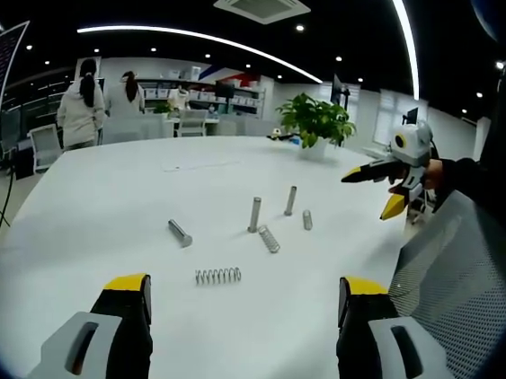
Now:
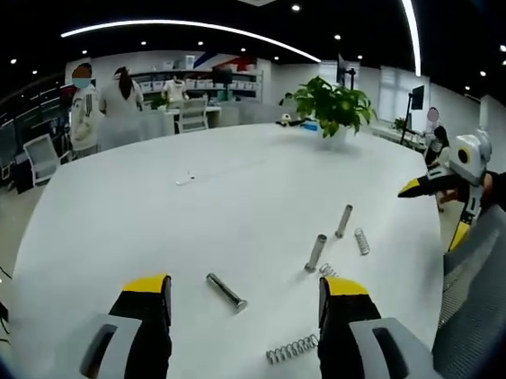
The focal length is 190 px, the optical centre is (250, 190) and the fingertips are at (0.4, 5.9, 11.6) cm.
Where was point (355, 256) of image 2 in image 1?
[298, 229]
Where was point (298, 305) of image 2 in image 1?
[233, 250]
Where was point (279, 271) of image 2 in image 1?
[226, 228]
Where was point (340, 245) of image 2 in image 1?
[286, 220]
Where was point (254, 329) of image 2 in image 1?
[193, 257]
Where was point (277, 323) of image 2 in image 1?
[212, 257]
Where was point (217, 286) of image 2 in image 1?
[173, 227]
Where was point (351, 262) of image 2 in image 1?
[294, 233]
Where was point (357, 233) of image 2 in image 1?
[305, 214]
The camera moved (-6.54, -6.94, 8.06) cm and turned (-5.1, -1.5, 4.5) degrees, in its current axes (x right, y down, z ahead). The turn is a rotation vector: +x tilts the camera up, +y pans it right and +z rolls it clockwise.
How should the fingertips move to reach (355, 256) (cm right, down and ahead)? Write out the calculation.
Match in image 1: (298, 229)
Lens distortion: too large to triangulate
Depth by eye ≈ 25.0 cm
Right of the camera ≈ 16.4 cm
Down from the camera ≈ 10.2 cm
Offset = (right, down, depth) − fingertips = (16.4, 10.2, 25.0) − (0.4, 5.9, 11.6) = (16.0, 4.3, 13.4) cm
Between the fingers? no
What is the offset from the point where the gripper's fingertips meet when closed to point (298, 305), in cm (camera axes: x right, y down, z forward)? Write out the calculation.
Match in image 1: (233, 250)
Lens distortion: too large to triangulate
Depth by eye ≈ 18.4 cm
Right of the camera ≈ 5.6 cm
Down from the camera ≈ 13.2 cm
Offset = (right, down, depth) − fingertips = (5.6, 13.2, 18.4) − (0.4, 5.9, 11.6) = (5.2, 7.3, 6.8) cm
Between the fingers? no
